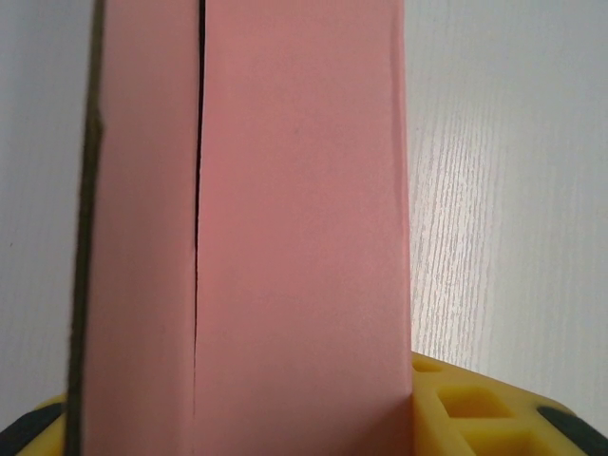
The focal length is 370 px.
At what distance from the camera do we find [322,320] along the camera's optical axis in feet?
0.206

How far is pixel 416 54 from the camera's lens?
0.639ft

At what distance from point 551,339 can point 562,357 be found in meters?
0.011

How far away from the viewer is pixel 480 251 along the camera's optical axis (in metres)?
0.188

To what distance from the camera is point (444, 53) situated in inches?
7.75

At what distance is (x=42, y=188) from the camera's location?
0.170m

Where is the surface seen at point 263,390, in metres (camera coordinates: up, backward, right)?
(-0.027, -0.061, -0.006)

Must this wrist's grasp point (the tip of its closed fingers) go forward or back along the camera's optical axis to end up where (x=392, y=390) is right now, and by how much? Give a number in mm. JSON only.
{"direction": "back", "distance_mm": 31}

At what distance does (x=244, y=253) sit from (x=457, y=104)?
175 mm

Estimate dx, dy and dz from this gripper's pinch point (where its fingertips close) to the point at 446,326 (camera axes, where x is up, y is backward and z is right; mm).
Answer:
(-14, -89, 69)

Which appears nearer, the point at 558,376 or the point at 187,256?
the point at 187,256

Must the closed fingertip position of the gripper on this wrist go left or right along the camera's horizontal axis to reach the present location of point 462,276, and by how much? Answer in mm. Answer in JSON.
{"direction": "right", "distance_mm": 79}

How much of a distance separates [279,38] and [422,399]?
0.227 ft

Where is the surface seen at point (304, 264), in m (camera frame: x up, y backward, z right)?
(-0.006, -0.064, 0.001)

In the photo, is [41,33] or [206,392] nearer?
[206,392]

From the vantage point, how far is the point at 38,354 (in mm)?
162

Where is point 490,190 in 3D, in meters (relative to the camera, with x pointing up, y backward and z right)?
(0.019, -0.192, 0.098)

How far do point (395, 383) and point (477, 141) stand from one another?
16.8cm

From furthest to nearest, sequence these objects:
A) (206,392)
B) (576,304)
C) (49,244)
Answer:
(576,304) > (49,244) > (206,392)

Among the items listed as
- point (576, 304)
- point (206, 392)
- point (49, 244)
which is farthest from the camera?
point (576, 304)

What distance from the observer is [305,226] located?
64 mm

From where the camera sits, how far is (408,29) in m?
0.196

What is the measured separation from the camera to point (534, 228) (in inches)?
7.58

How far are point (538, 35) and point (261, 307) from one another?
0.232 metres

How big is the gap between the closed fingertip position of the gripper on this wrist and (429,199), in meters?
0.124

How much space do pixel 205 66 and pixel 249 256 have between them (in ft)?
0.112

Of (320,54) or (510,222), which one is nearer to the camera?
(320,54)
